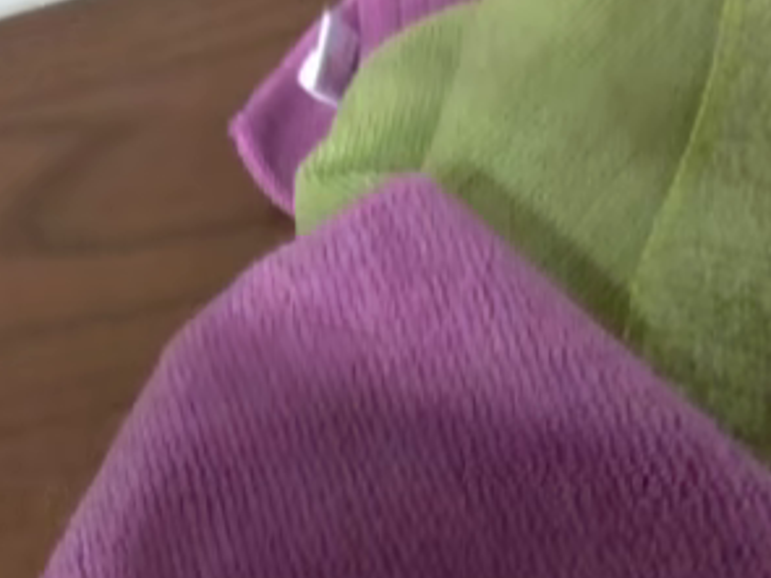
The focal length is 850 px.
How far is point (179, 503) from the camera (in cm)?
12.4
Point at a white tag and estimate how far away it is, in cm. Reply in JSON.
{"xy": [330, 66], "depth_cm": 23.4}
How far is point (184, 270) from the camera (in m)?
0.232
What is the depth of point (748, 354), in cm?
13.4
